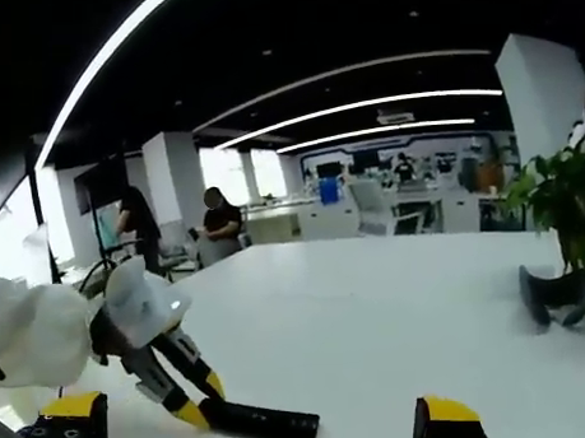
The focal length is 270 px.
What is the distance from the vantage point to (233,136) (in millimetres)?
4843

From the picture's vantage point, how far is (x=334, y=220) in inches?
108.22

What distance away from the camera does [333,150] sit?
5.61 m

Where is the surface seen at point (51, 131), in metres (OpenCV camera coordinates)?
(-2.447, -1.111, 1.900)

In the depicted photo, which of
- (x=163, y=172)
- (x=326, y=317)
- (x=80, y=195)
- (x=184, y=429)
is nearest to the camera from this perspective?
(x=184, y=429)

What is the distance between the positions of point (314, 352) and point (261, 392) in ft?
0.37

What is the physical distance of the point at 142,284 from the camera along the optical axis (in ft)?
0.67

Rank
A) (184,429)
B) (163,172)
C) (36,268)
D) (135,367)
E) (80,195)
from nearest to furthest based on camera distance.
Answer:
(135,367)
(184,429)
(36,268)
(80,195)
(163,172)

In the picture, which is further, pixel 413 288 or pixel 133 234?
pixel 133 234

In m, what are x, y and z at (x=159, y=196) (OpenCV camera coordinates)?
(-1.972, -0.400, 3.720)

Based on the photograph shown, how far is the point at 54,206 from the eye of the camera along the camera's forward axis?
2.56m

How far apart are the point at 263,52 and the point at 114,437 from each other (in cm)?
320.1

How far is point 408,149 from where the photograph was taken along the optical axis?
204.56 inches

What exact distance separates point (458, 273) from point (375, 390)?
44.0 cm

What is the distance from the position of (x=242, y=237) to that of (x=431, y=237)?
6.833 feet

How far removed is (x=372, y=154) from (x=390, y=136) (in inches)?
25.75

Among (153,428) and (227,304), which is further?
(227,304)

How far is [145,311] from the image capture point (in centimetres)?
19.8

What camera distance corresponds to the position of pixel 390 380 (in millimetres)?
285

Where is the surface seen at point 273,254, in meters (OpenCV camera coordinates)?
(-0.080, 0.147, 1.121)

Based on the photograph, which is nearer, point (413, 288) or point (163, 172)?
point (413, 288)

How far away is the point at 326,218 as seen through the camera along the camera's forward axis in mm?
2793

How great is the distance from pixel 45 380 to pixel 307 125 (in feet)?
18.10
